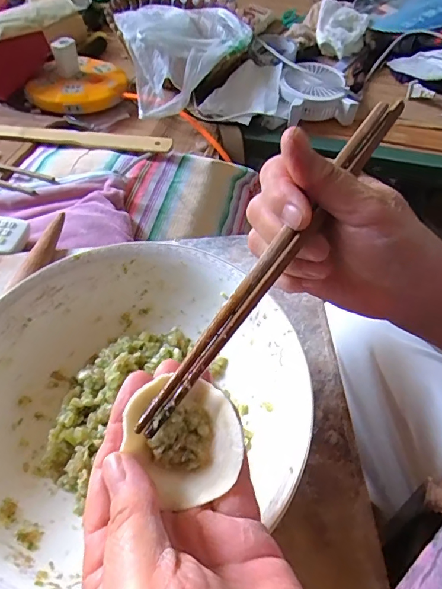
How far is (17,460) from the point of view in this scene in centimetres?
27.4

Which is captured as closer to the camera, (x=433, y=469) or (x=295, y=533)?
(x=295, y=533)

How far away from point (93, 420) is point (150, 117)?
1.758 ft

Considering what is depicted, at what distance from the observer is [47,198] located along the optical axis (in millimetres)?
505

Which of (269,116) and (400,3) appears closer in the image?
(269,116)

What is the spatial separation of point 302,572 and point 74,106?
686mm

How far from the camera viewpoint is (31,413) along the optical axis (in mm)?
296

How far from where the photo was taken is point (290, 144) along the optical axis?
207 millimetres

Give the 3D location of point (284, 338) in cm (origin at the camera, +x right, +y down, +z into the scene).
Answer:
(4.0, 2.8, 26.9)

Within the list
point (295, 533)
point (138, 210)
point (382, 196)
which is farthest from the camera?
point (138, 210)

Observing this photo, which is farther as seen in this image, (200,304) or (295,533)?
(200,304)

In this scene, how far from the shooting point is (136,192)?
53.7 cm

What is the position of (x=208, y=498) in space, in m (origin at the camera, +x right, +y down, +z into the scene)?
(-0.005, 0.085, 0.178)

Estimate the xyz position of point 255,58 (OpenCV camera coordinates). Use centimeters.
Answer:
(6.0, -41.8, 75.7)

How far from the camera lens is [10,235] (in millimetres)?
426

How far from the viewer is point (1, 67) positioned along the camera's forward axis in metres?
0.66

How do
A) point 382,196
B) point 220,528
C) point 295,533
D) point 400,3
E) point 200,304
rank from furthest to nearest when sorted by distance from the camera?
point 400,3 → point 200,304 → point 295,533 → point 382,196 → point 220,528

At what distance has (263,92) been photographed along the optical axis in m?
0.71

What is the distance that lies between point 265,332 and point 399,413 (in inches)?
8.46

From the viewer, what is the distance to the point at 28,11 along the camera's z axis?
760mm

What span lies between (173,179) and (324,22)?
1.817 ft

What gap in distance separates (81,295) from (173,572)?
228mm

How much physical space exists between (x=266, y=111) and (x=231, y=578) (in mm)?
684
